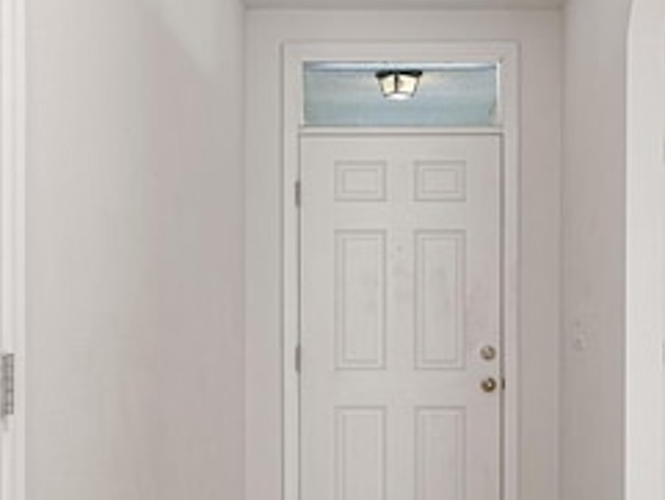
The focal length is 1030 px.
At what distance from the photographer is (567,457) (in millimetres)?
4236

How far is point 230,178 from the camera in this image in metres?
4.16

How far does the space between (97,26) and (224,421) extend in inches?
81.1

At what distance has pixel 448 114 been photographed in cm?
588

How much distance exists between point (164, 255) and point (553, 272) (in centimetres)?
218

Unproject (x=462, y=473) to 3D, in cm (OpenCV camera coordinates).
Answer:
(58, 100, 454)

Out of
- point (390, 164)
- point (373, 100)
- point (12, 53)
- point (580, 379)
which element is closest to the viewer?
point (12, 53)

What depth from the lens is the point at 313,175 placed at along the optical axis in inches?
182

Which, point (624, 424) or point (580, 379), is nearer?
point (624, 424)

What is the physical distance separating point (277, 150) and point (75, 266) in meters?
2.62

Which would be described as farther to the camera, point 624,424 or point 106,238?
point 624,424

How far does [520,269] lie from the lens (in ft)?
14.9

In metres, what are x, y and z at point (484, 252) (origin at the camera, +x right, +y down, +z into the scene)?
(0.68, 0.02, 4.58)

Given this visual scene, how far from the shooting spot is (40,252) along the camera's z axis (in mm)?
1862

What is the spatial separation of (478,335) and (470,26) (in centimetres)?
137

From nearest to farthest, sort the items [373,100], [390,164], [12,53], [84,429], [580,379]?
[12,53]
[84,429]
[580,379]
[390,164]
[373,100]

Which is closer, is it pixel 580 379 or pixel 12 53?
pixel 12 53

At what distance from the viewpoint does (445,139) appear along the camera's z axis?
4587 mm

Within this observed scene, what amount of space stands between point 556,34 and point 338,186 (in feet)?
3.84

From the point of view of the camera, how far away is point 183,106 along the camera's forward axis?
3.21m

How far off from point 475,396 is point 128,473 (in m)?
2.40

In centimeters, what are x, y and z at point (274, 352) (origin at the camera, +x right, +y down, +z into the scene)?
(-26, 46, 459)

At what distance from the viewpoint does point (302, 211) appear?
463 cm
